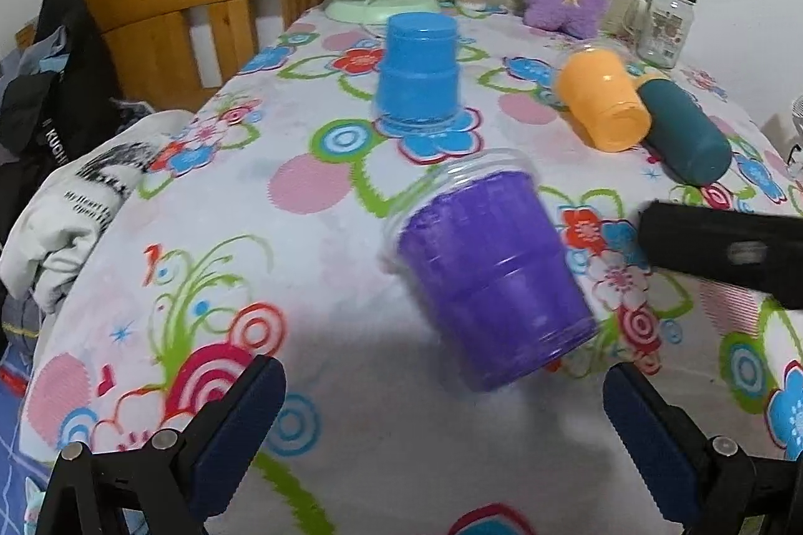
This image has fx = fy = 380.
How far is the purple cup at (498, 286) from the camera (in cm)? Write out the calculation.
Physical size ≈ 8.4 cm
Edge pixels: (440, 169), (539, 368)
Apparent size = √((539 - 440)² + (368 - 169)²) = 222 px
Depth = focal length × physical size / apparent size = 380 × 8.4 / 222 = 14.4 cm
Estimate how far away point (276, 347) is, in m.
0.16
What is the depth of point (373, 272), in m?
0.20
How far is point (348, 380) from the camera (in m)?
0.16
